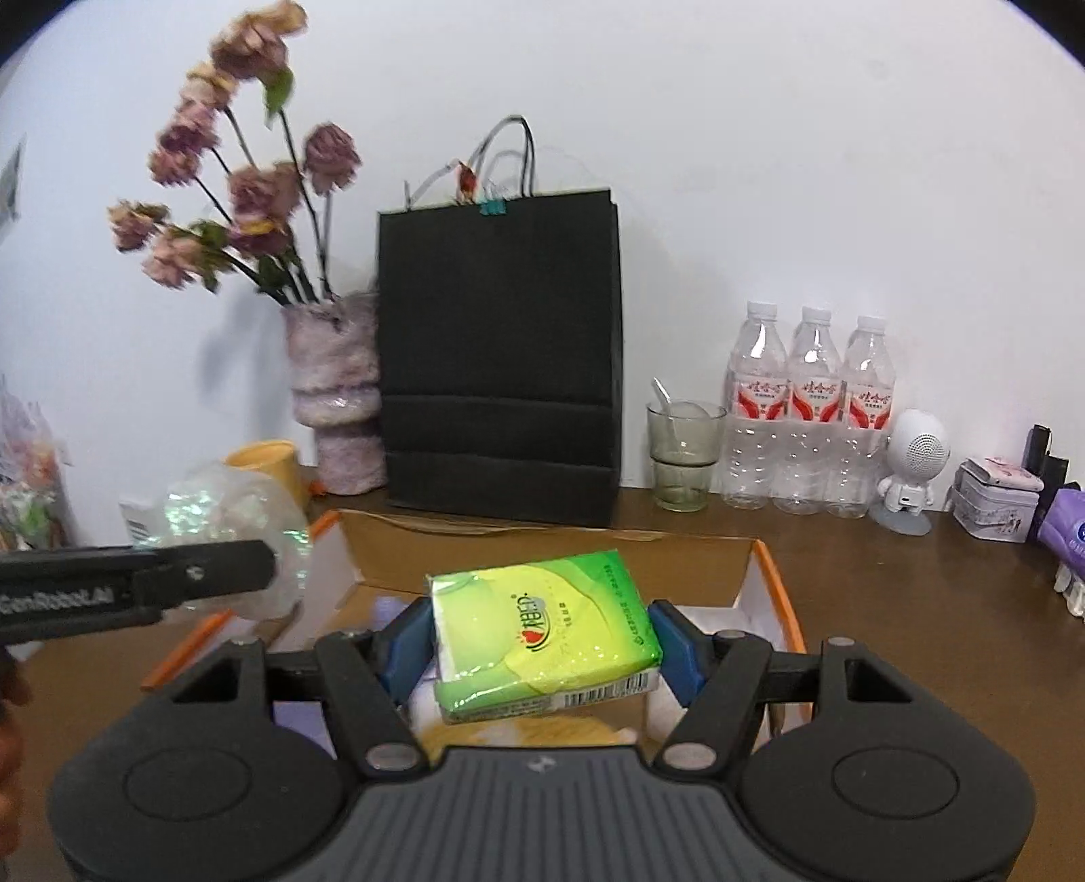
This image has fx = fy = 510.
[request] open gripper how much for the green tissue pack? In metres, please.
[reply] 0.054 m.
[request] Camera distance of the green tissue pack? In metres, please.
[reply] 0.122 m.
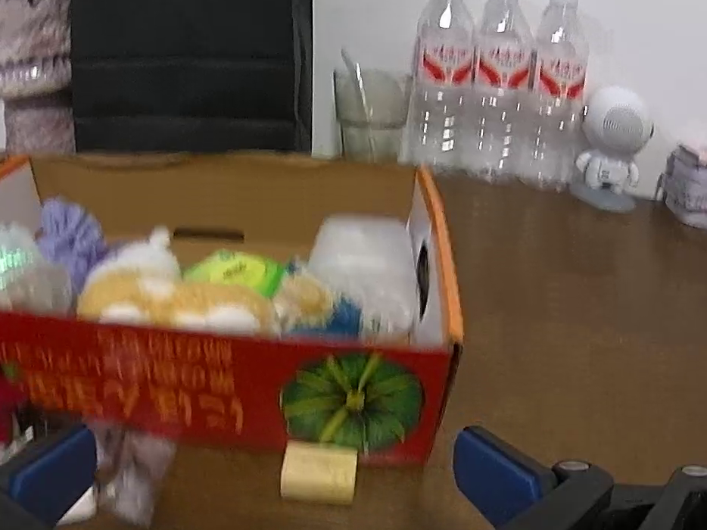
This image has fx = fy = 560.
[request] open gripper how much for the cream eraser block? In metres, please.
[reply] 0.032 m.
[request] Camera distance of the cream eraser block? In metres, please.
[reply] 0.232 m.
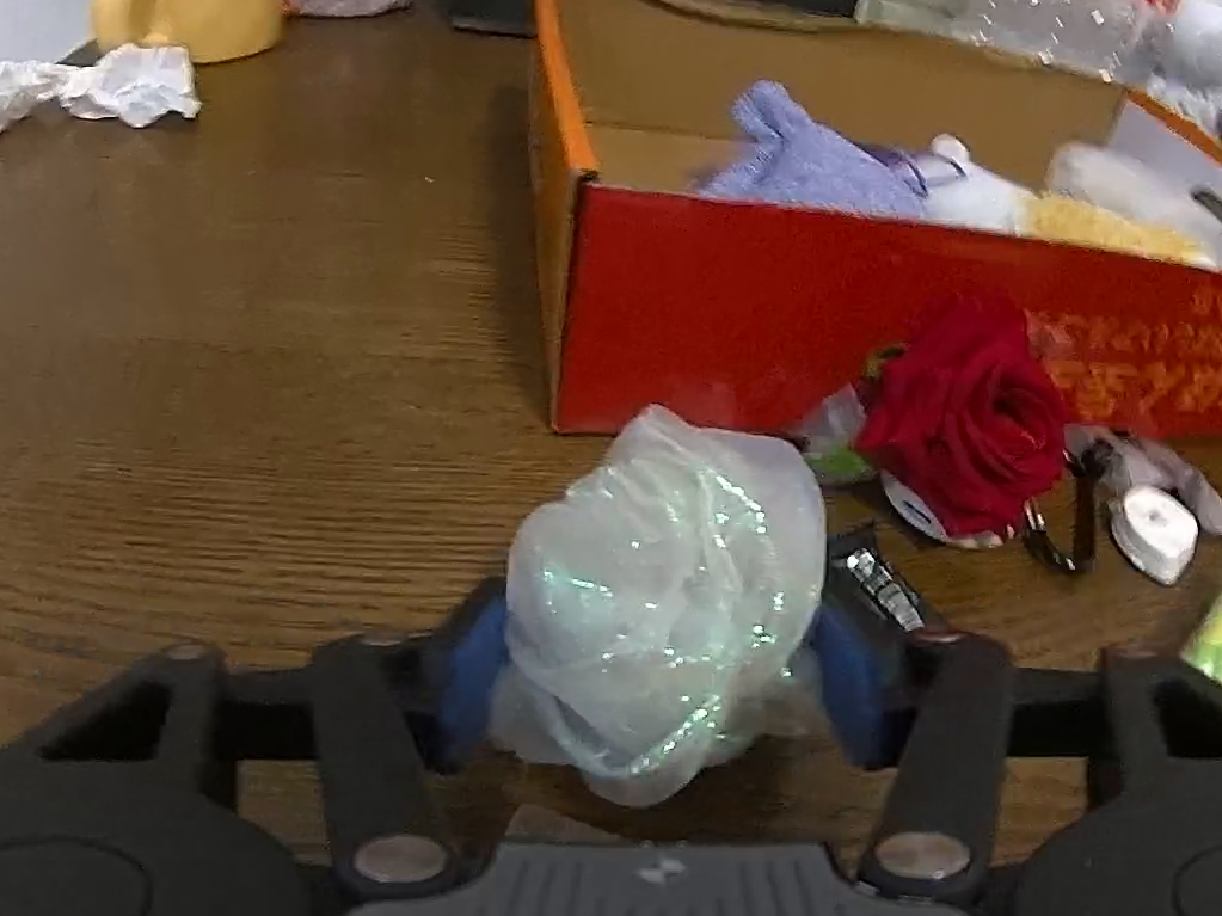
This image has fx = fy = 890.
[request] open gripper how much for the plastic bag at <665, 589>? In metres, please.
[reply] 0.043 m.
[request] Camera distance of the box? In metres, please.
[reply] 0.212 m.
